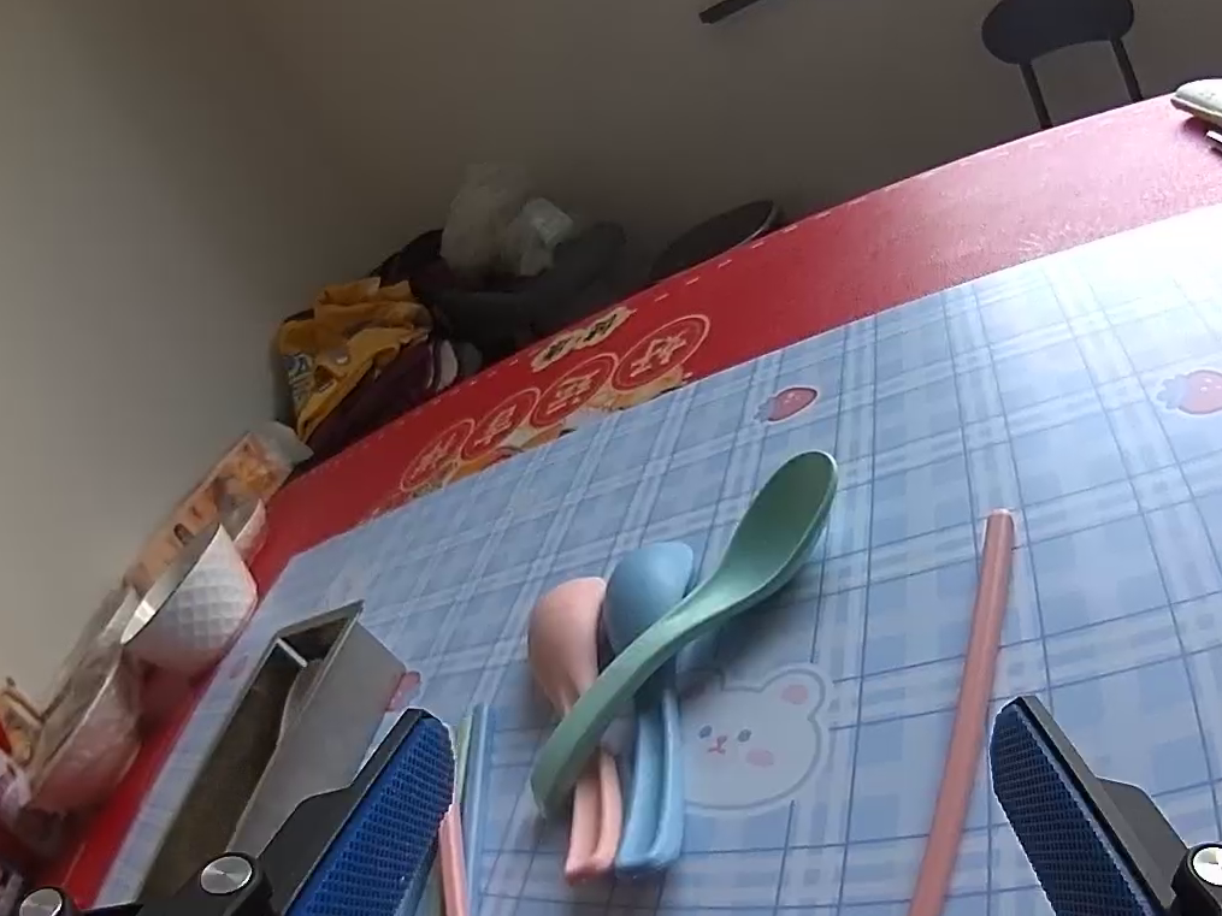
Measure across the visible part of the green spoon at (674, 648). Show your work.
Real span ~ 14.2 cm
Endpoints: (539, 804), (835, 463)
Apparent span = sqrt((835 - 539)**2 + (804 - 463)**2) = 452 px
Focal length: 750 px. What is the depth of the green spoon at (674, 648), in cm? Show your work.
Distance from the camera = focal length * real span / apparent span = 750 * 14.2 / 452 = 23.6 cm
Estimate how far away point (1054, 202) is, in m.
0.347
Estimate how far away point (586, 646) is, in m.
0.250
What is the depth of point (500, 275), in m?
1.100
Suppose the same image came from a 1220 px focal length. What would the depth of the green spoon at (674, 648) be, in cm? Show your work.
Distance from the camera = focal length * real span / apparent span = 1220 * 14.2 / 452 = 38.3 cm
